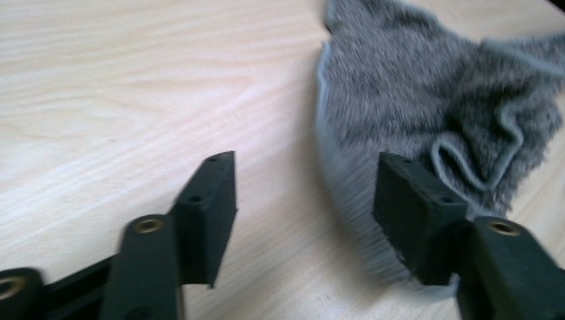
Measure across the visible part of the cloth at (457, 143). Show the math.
True size ≈ 12.8 cm
Edges: (315, 134), (544, 149)
Apparent size = √((544 - 315)² + (149 - 134)²) = 229 px
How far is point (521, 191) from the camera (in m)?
0.204
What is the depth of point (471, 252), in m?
0.066
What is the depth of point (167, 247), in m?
0.061
